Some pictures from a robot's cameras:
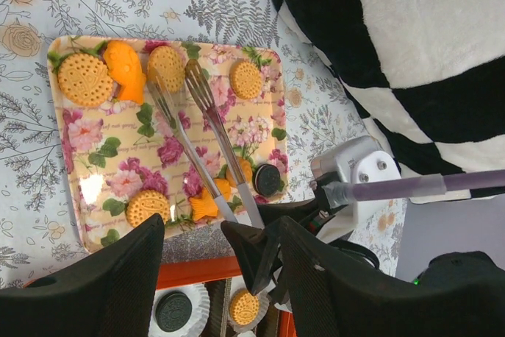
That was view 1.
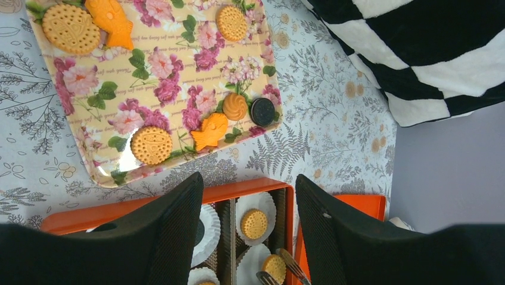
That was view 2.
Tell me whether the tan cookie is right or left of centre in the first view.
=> left
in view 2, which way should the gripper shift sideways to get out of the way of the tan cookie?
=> right
